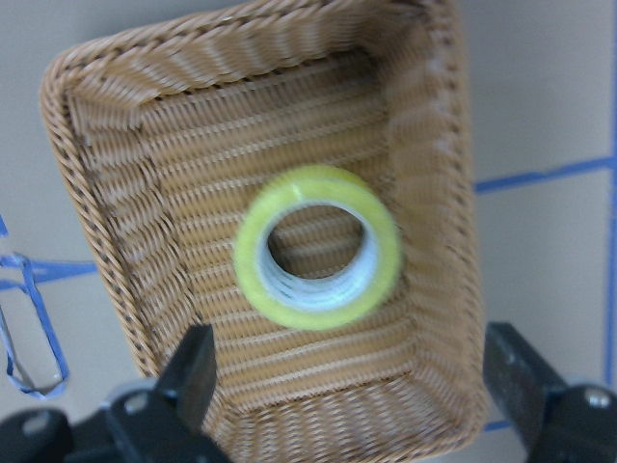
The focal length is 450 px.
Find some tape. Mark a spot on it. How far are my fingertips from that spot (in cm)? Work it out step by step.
Where the fingertips would meet: at (348, 339), depth ~ 15.9 cm
Tape: at (299, 303), depth ~ 31.7 cm
Ahead = object depth - fingertip depth = 31.7 - 15.9 = 15.8 cm
Right of the fingertips ~ -2.3 cm
Down from the fingertips ~ 1.3 cm
Straight-line distance = sqrt(ahead**2 + right**2 + down**2) = sqrt(15.8**2 + (-2.3)**2 + 1.3**2) = 16.0 cm
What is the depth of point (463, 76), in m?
0.253
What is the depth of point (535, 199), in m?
0.352
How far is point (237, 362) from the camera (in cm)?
37.4
